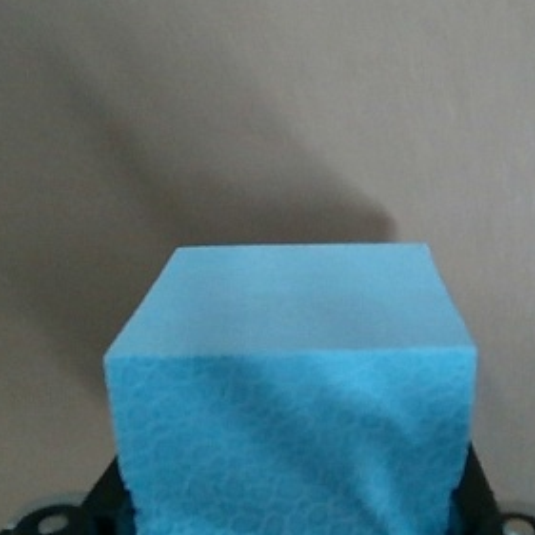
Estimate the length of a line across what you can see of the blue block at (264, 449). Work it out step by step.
Actual span ≈ 5.6 cm
Endpoints: (119, 454), (467, 443)
Span in the image = √((467 - 119)² + (454 - 443)²) = 348 px
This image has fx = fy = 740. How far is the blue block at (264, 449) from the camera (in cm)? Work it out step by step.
Distance = focal length × actual span / span in the image = 740 × 5.6 / 348 = 11.9 cm
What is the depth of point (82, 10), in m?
0.169
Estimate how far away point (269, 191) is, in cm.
18.1
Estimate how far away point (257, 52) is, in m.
0.174
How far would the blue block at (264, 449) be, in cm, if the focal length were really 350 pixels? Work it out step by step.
Distance = focal length × actual span / span in the image = 350 × 5.6 / 348 = 5.6 cm
